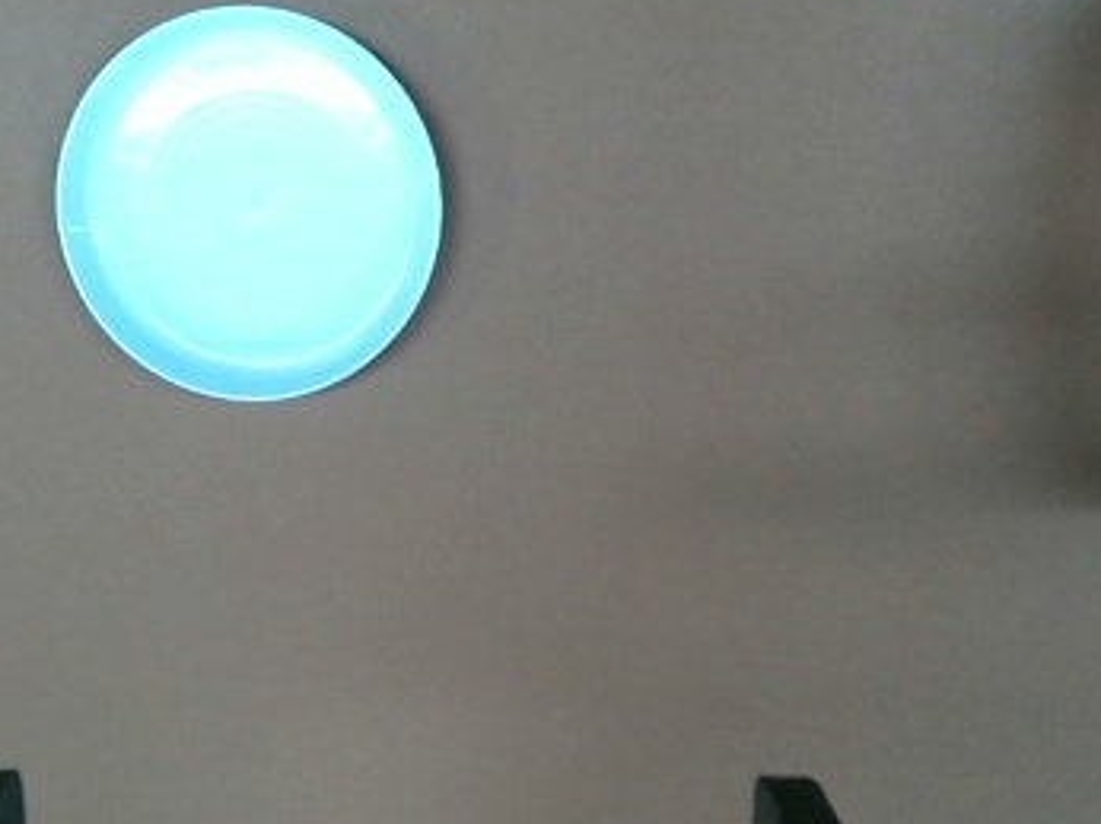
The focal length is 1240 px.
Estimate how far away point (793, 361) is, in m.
0.595
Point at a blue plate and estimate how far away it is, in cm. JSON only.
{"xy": [246, 160], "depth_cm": 59.3}
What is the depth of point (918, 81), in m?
0.567
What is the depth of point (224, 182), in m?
0.596
